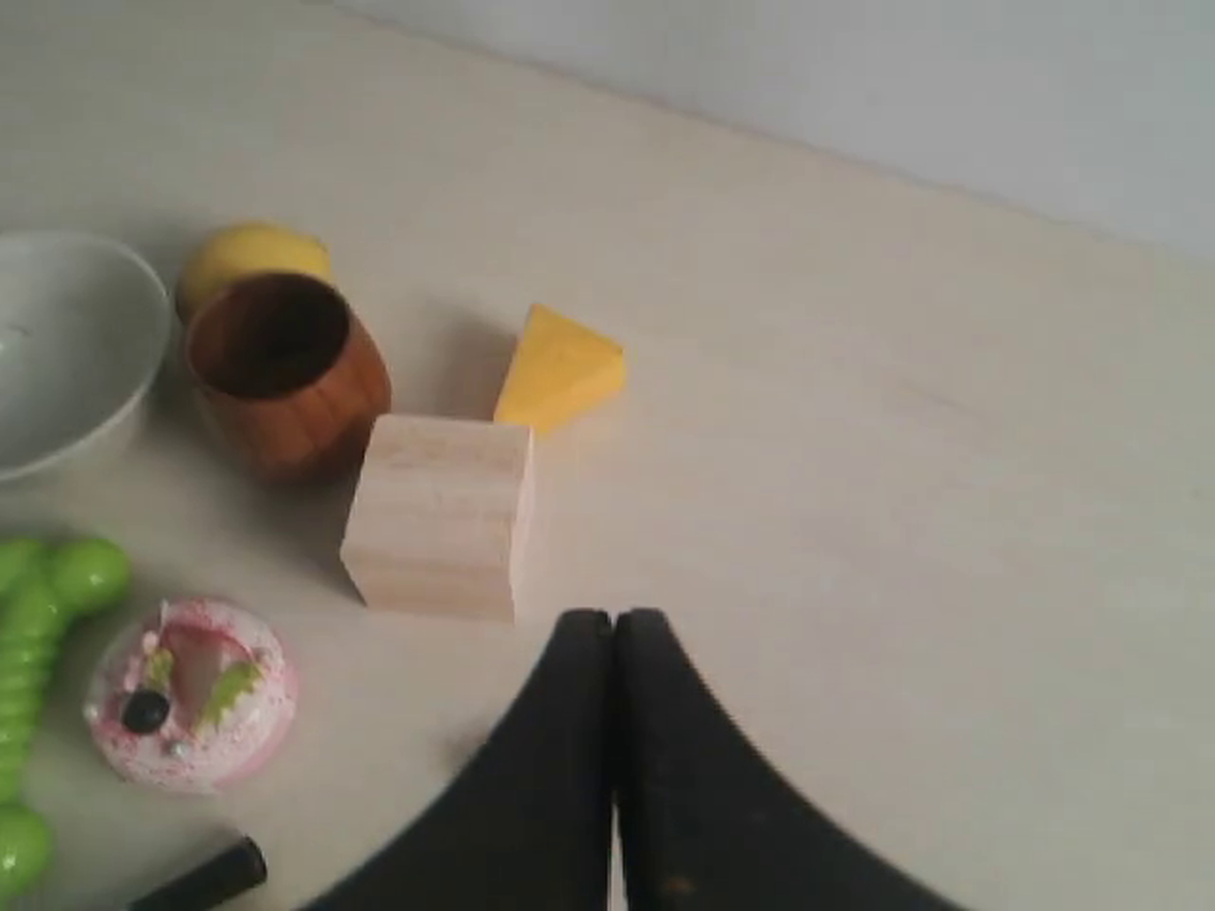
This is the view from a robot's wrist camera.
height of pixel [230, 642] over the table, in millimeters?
46 mm

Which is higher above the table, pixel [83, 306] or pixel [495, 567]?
pixel [495, 567]

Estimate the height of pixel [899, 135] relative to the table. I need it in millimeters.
27 mm

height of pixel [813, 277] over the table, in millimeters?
0 mm

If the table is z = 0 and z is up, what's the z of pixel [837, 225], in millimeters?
0 mm

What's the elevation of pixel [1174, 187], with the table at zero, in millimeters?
45 mm

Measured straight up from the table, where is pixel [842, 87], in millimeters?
45 mm

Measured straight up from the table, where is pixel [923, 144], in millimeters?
25 mm

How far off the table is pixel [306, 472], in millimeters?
29 mm

